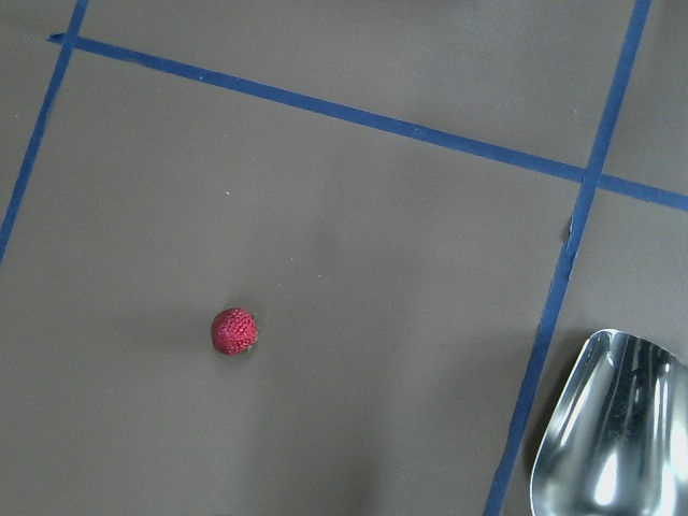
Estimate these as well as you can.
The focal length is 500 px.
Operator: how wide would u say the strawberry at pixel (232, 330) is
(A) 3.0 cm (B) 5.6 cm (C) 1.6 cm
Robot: (A) 3.0 cm
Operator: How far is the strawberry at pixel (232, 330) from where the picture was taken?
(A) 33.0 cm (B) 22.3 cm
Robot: (A) 33.0 cm
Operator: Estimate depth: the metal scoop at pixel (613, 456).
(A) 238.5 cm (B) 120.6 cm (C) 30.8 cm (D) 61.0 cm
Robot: (C) 30.8 cm
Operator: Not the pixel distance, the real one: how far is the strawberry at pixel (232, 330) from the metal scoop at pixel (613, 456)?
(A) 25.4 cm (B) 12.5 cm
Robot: (A) 25.4 cm
